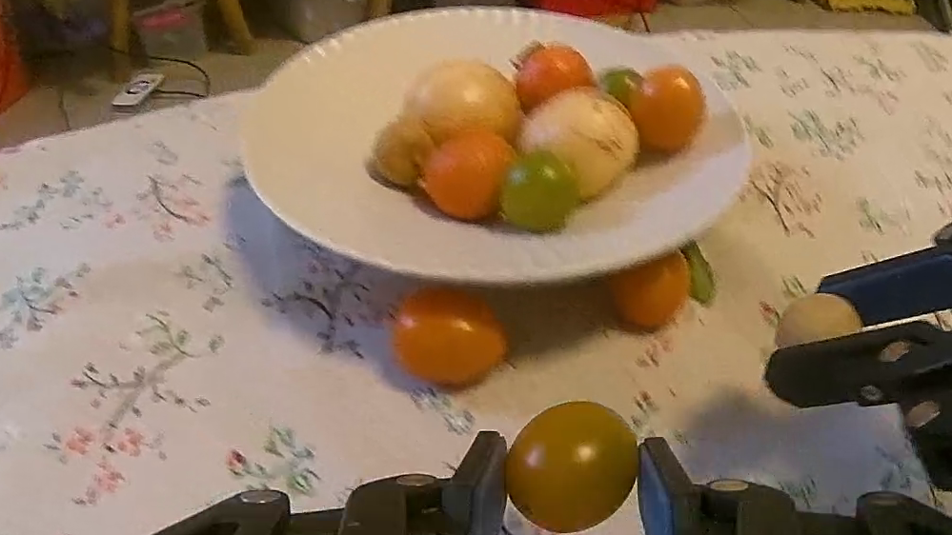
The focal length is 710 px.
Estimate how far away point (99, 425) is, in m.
0.20
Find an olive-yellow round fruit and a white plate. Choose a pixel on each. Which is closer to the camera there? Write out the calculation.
Olive-yellow round fruit: at (571, 465), depth: about 14.1 cm
White plate: at (326, 208), depth: about 24.4 cm
Depths: 14.1 < 24.4
Closer: olive-yellow round fruit
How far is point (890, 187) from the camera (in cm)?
33.5
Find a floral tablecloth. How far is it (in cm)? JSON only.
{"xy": [68, 360], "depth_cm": 21.6}
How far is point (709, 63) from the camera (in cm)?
41.4
